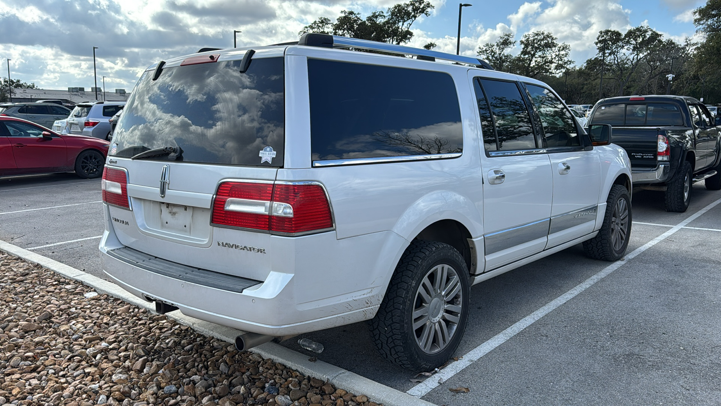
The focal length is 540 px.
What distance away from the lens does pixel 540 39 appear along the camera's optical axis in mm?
60531

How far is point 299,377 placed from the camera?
324 cm

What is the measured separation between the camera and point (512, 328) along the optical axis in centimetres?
410

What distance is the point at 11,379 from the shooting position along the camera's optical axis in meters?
3.26

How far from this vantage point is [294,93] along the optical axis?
8.91ft

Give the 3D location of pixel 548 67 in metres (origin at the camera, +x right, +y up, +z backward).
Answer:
(21.16, 15.18, -61.00)

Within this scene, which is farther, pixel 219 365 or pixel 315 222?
pixel 219 365

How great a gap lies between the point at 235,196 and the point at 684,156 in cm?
846

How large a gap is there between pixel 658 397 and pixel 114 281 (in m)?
3.35

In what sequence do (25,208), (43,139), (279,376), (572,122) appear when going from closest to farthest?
(279,376)
(572,122)
(25,208)
(43,139)

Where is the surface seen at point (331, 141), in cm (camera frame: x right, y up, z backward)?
(-15, 32, -282)

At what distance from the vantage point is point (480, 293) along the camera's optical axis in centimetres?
490

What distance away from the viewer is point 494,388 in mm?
3186

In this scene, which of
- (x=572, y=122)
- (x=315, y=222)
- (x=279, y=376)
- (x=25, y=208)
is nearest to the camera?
(x=315, y=222)

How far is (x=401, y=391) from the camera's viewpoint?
123 inches

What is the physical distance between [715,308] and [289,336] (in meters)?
3.72

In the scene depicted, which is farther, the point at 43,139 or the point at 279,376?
the point at 43,139

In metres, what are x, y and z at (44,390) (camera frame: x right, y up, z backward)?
(-1.84, -1.09, -3.15)

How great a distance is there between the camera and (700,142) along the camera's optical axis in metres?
9.55

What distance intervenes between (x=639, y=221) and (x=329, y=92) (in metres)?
7.12

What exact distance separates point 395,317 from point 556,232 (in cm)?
230

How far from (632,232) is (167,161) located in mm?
6571

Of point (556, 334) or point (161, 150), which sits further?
point (556, 334)
